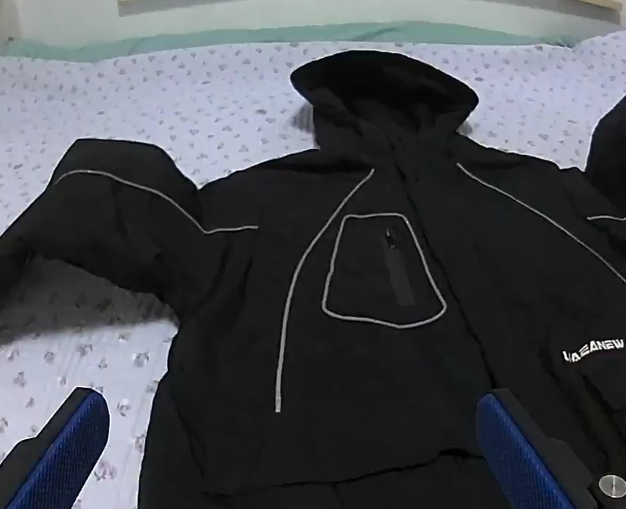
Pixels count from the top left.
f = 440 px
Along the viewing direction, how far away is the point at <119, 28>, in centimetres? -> 93 cm
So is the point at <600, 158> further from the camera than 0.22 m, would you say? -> yes
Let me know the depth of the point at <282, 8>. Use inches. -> 36 in
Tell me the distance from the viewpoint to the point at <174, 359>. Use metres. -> 0.27 m
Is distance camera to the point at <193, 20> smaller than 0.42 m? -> no
